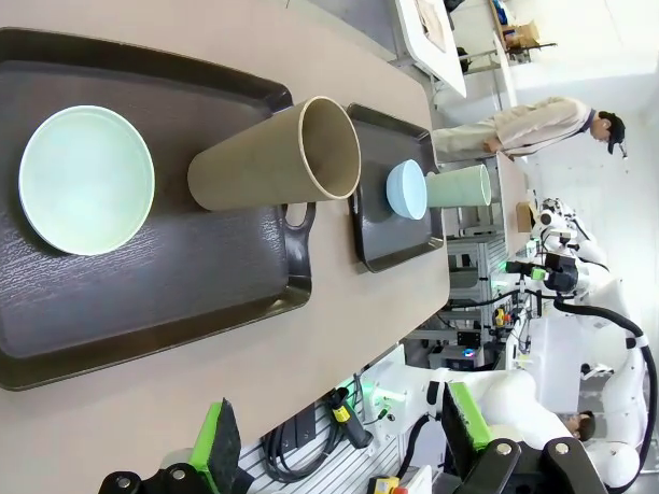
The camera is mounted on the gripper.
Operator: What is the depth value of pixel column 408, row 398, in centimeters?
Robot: 91.6 centimeters, roughly.
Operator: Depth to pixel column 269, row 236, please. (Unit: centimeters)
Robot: Roughly 49.6 centimeters.
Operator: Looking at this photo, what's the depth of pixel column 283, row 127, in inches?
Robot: It's roughly 11.7 inches from the lens.
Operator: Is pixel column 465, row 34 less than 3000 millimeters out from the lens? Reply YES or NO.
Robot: NO
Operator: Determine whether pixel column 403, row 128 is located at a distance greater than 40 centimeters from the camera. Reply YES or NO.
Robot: YES
